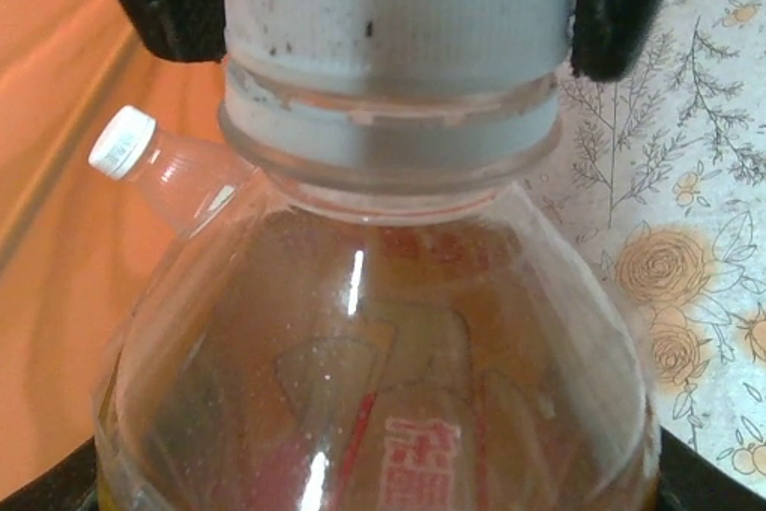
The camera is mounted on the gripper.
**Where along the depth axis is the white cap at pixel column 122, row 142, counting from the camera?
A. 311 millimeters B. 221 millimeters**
A

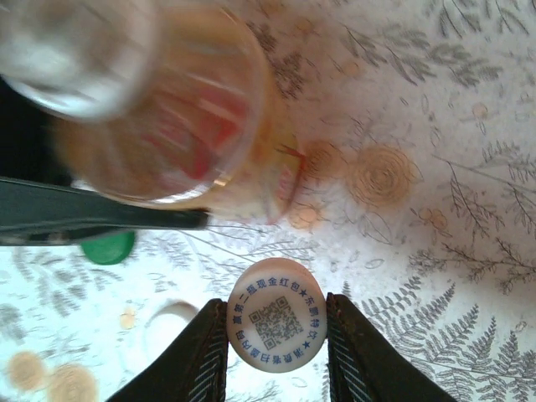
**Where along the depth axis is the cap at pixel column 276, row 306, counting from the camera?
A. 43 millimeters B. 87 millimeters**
B

